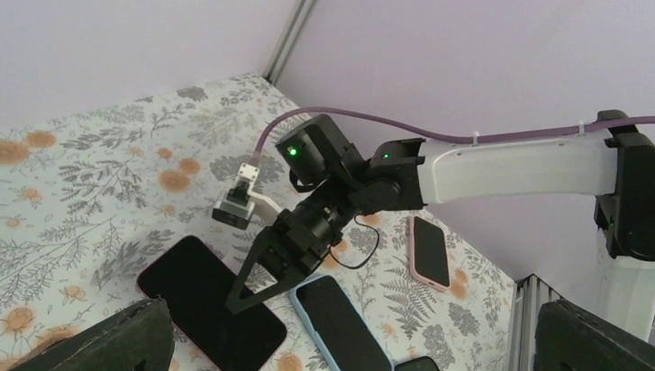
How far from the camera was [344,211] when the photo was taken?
0.444 metres

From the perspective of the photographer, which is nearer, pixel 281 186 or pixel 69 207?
pixel 69 207

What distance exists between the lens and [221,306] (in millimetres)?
398

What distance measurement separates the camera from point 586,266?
0.756 metres

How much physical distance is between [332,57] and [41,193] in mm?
577

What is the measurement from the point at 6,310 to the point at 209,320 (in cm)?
17.0

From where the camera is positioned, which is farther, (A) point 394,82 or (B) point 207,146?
(A) point 394,82

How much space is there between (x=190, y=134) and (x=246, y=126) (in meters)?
0.112

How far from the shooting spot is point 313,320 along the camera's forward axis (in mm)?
478

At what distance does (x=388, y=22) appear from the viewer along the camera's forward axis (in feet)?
2.448

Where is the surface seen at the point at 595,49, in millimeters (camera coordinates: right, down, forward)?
(441, -223, 611)

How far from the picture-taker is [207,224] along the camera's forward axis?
51.9cm

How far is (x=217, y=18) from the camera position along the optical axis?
25.35 inches

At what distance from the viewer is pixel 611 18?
58.5cm

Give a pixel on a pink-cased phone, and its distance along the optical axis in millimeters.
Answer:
(431, 250), 688 millimeters

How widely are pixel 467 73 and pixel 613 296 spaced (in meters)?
0.466

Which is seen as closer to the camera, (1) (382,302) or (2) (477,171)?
(2) (477,171)

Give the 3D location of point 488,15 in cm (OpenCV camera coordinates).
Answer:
(28.4, -29.8, 66.3)
